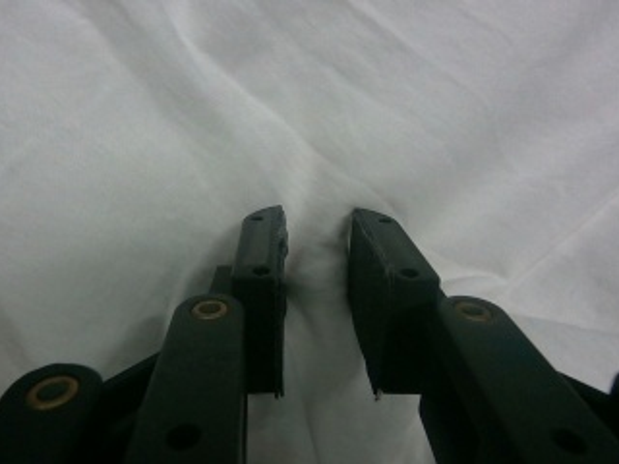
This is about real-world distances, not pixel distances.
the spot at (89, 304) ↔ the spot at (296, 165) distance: 2.9 in.
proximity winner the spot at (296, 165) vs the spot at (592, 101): The spot at (296, 165).
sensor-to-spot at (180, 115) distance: 5.3 in.
